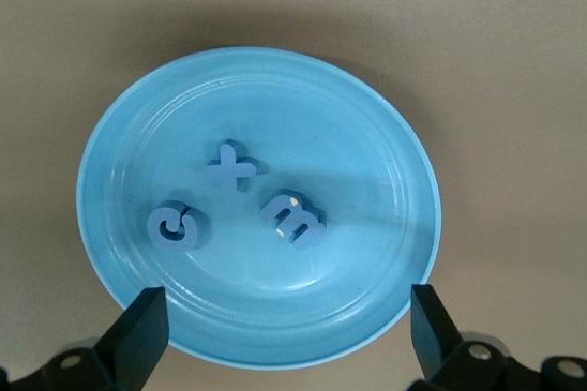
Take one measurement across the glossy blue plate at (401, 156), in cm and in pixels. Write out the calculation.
Physical span ≈ 19.3 cm
Edge pixels: (118, 97), (400, 317)
Span in the image = √((400 - 118)² + (317 - 97)²) = 358 px
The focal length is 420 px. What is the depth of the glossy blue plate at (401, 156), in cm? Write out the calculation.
Distance from the camera = focal length × physical span / span in the image = 420 × 19.3 / 358 = 22.6 cm
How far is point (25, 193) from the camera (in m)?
0.248
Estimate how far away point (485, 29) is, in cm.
21.1
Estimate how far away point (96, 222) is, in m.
0.230
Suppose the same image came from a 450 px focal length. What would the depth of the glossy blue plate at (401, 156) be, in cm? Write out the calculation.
Distance from the camera = focal length × physical span / span in the image = 450 × 19.3 / 358 = 24.3 cm
